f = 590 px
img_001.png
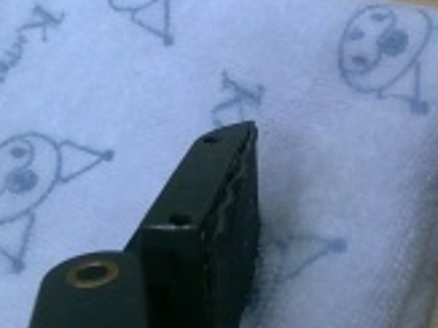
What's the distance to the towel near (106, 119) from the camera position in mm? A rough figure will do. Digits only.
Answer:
121
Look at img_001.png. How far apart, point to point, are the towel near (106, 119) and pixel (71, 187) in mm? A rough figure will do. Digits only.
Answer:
15
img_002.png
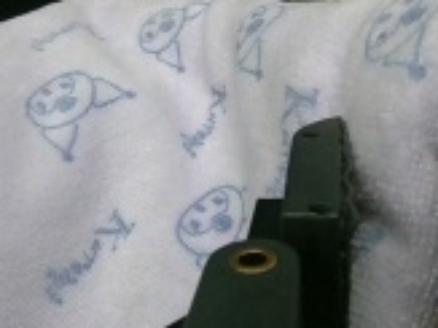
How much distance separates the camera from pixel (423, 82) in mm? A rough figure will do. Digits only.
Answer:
89
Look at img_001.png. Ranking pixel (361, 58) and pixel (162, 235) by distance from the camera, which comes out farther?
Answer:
pixel (361, 58)
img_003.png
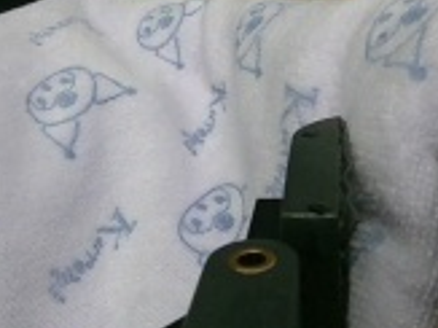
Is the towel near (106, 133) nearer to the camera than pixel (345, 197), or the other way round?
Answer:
pixel (345, 197)
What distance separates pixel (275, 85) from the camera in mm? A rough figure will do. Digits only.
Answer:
133
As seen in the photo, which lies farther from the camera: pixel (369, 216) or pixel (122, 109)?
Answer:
pixel (122, 109)
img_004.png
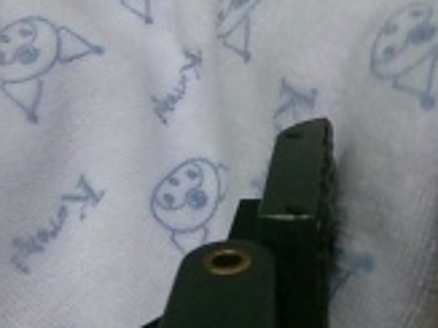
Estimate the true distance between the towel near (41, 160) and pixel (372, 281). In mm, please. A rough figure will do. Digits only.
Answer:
82
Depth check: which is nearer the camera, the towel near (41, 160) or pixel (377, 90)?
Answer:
pixel (377, 90)
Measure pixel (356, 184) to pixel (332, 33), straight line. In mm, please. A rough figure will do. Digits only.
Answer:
30
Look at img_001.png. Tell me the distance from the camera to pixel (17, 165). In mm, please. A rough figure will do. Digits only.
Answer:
123
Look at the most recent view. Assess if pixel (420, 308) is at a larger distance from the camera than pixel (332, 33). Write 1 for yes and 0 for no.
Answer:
0
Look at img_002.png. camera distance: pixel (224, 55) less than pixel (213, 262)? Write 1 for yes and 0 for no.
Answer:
0
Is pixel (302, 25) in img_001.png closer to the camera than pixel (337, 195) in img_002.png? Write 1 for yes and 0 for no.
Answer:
0
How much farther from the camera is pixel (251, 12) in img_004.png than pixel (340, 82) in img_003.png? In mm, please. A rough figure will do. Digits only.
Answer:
23
